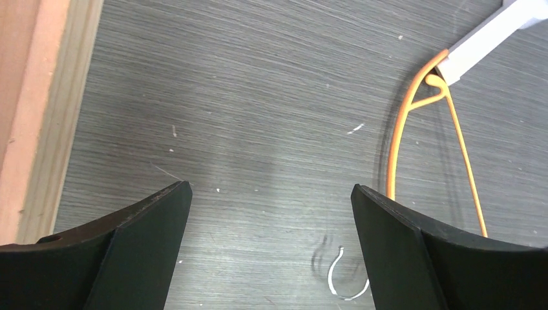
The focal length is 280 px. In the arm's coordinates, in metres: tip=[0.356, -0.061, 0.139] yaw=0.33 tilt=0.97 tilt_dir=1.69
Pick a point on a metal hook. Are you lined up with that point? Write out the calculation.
Metal hook: at (341, 248)
Going straight down, the gripper lands at: (233, 183)
Gap right in the picture: about 0.116 m
Gap up in the picture: about -0.071 m
Picture right, in the arm's axes = (cos(yaw), sin(yaw)) = (cos(0.33), sin(0.33)) = (0.946, 0.324)
Picture up, in the arm's axes = (-sin(yaw), cos(yaw)) = (-0.324, 0.946)
Move = gap right * picture right + gap up * picture up = 0.116 * (0.946, 0.324) + (-0.071) * (-0.324, 0.946) = (0.133, -0.030) m
Goal = tip + move = (0.356, -0.061) + (0.133, -0.030) = (0.489, -0.091) m
Distance to move = sqrt(0.133^2 + (-0.030)^2) = 0.136 m
Lined up (within 0.02 m)? 0.136 >= 0.02, so no
